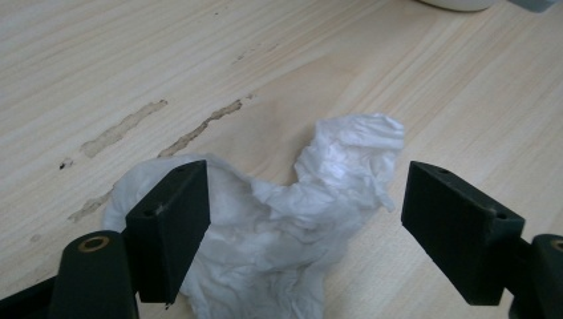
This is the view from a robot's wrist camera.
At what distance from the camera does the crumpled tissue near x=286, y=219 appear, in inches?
5.0
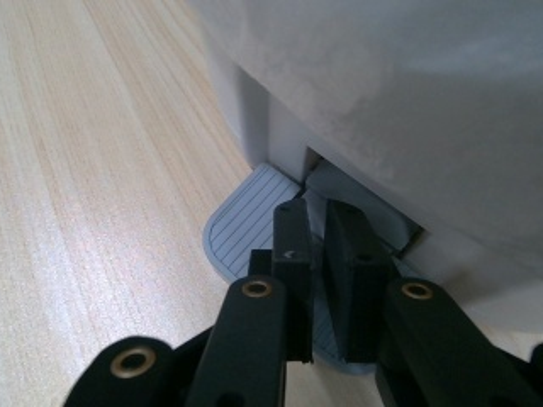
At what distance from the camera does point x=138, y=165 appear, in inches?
5.4
